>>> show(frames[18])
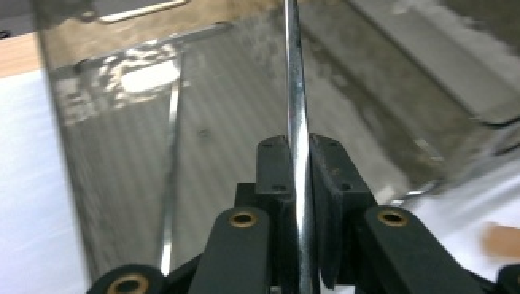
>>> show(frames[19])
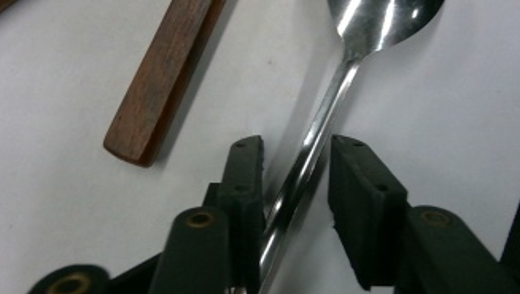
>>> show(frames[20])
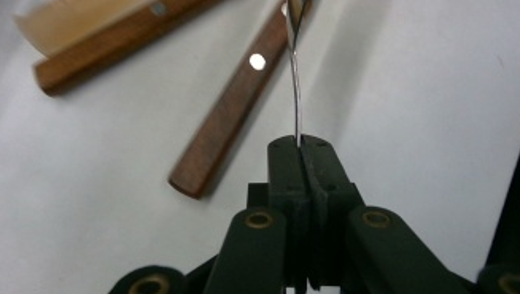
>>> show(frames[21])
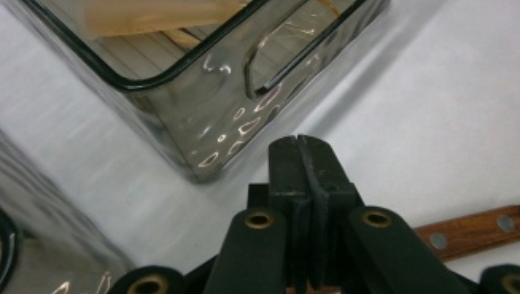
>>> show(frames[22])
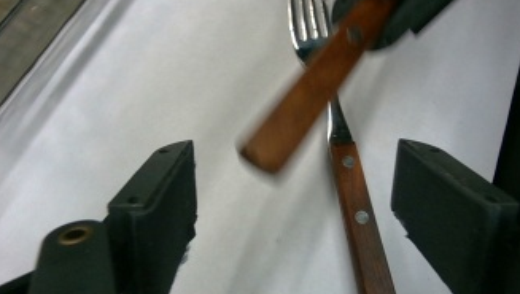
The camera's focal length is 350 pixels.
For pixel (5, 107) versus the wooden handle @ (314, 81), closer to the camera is the wooden handle @ (314, 81).
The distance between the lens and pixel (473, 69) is 0.19 metres.
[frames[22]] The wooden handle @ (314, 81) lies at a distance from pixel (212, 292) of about 0.10 metres.
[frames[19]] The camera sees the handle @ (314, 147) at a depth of 0.11 metres.
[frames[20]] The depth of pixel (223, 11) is 0.16 metres.
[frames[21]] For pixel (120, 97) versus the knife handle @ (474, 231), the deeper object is the knife handle @ (474, 231).
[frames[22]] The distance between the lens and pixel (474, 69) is 0.19 metres.
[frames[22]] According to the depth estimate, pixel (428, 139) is 0.18 metres from the camera.
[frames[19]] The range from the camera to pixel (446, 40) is 0.11 metres.
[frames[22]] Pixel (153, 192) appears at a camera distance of 0.07 metres.
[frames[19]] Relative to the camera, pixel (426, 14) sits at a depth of 0.09 metres.
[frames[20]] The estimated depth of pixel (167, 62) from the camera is 0.16 metres.
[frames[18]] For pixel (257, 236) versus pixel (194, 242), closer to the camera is pixel (257, 236).
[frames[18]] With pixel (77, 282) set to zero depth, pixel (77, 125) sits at 0.03 metres.
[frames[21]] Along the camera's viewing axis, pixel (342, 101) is 0.17 metres out.
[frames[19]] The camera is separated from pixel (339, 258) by 0.11 metres.
